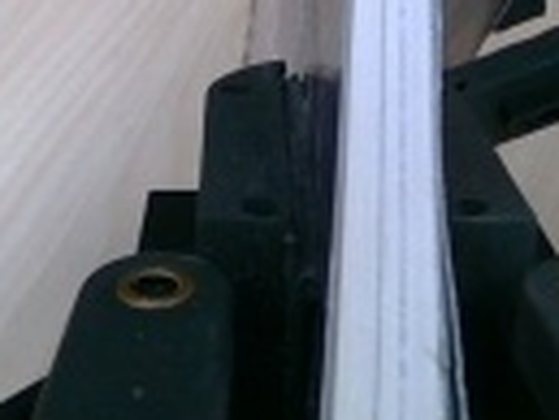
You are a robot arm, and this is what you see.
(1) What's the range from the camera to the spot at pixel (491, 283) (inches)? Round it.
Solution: Approx. 3 in.
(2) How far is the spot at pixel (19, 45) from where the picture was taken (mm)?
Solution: Approx. 367 mm.
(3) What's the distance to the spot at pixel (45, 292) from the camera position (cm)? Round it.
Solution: Approx. 33 cm.
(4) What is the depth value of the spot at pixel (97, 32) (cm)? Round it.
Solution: Approx. 37 cm.
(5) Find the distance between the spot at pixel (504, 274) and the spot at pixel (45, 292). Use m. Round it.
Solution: Approx. 0.27 m.
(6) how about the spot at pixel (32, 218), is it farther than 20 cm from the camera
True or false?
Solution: True.
